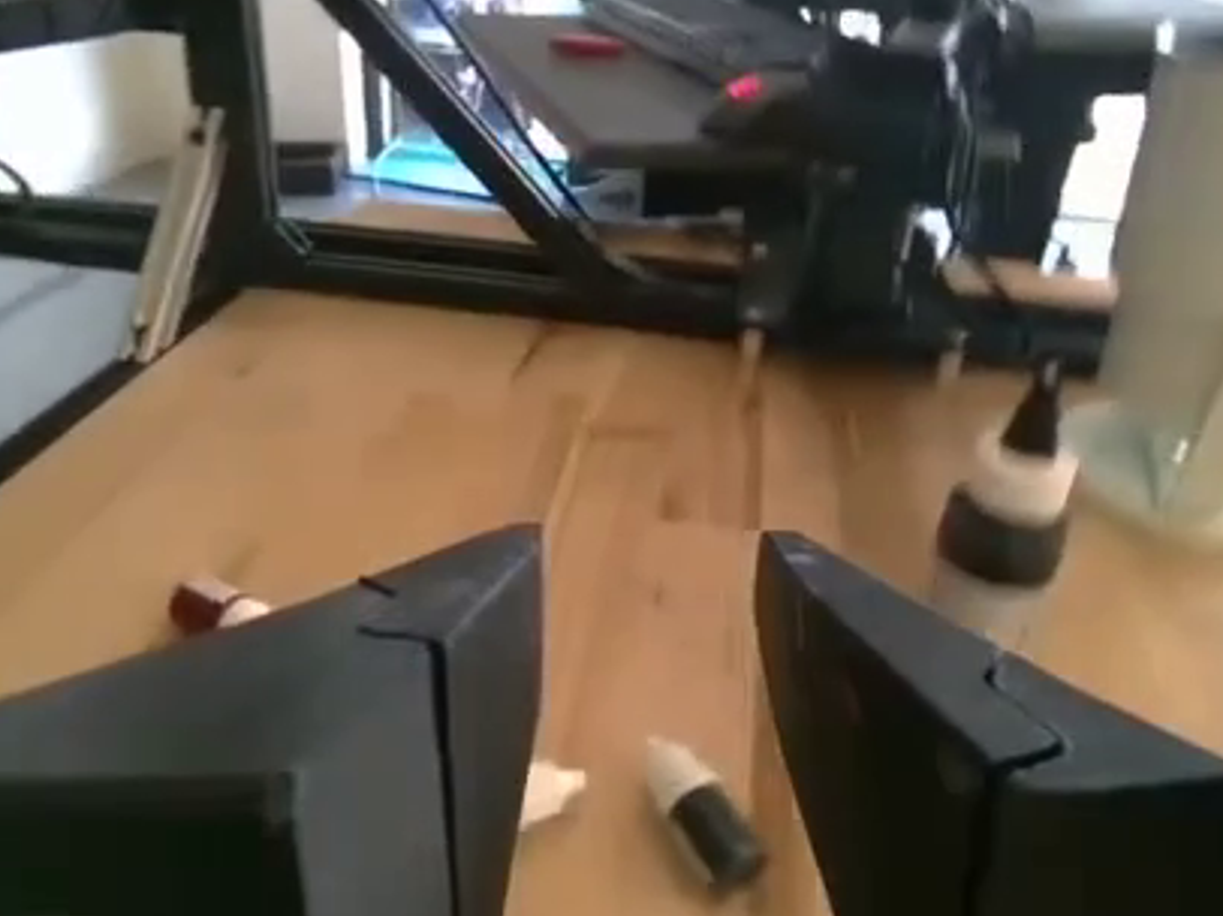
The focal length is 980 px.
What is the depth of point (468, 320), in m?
0.58
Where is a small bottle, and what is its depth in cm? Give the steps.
Pixel: (1004, 522)
Endpoints: (970, 476), (1064, 523)
Size in the image = sqrt((1064 - 970)**2 + (523 - 476)**2) = 105 px
Real size ~ 2.8 cm
Depth = focal length * real size / size in the image = 980 * 2.8 / 105 = 26.1 cm
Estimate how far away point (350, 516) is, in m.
0.40
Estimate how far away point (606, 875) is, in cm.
26.3
